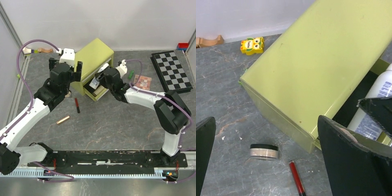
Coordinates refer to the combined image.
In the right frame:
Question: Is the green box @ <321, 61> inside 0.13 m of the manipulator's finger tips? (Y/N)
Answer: N.

